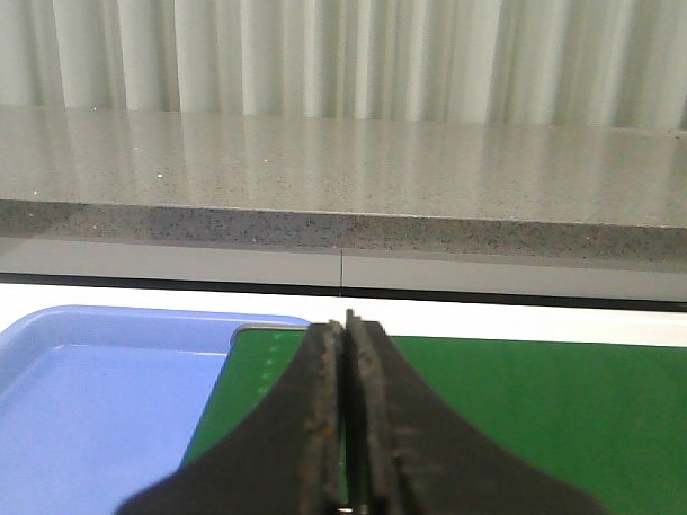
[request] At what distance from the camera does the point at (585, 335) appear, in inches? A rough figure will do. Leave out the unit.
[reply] 21
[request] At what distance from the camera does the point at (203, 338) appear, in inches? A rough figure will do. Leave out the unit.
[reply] 19
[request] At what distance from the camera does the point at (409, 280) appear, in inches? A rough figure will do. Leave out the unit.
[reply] 24
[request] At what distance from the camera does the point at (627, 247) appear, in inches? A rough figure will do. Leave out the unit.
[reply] 22
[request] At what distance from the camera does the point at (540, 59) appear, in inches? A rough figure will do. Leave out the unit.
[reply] 40
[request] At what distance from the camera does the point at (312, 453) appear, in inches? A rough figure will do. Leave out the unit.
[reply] 3
